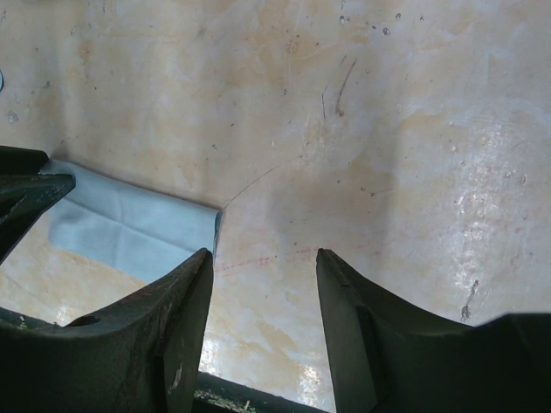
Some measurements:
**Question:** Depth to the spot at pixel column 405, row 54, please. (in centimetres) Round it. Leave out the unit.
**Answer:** 15

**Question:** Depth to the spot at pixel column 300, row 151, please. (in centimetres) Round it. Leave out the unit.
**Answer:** 18

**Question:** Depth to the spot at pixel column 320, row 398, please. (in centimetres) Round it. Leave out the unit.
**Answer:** 21

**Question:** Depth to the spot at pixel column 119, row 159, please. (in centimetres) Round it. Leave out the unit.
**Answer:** 22

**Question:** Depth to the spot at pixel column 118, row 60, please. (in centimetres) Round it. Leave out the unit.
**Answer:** 20

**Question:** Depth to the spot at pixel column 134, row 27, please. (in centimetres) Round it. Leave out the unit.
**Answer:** 20

